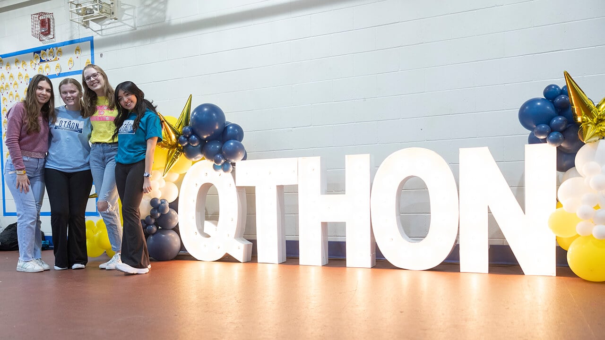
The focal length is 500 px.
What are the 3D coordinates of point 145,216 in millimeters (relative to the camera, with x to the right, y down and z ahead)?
(-1150, 337, 3641)

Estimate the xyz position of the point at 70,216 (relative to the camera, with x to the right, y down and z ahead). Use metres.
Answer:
(-1.56, 0.31, 3.34)

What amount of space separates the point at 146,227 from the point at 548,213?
265 cm

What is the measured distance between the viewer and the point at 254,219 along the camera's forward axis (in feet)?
12.9

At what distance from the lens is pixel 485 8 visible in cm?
328

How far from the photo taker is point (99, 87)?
3.19 meters

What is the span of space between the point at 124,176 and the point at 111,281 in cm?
63

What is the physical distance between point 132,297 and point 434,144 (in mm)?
2143

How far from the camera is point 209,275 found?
117 inches

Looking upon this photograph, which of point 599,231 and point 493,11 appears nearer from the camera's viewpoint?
point 599,231

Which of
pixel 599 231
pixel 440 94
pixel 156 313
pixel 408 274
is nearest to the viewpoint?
pixel 156 313

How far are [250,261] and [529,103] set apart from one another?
2076mm

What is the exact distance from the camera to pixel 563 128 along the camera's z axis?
8.80 feet

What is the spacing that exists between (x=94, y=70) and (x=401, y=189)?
2.14 meters

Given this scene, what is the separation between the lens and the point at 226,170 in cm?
347

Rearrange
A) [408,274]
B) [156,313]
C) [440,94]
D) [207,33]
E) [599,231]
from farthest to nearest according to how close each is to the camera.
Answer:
[207,33] > [440,94] > [408,274] > [599,231] > [156,313]

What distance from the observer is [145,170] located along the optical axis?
117 inches

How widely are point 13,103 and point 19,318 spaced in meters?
3.61

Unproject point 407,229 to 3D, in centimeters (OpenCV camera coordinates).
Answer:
(73, 42, 349)

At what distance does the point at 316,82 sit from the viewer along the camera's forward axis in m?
3.74

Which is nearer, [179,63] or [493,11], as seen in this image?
[493,11]

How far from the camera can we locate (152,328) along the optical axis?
5.97 feet
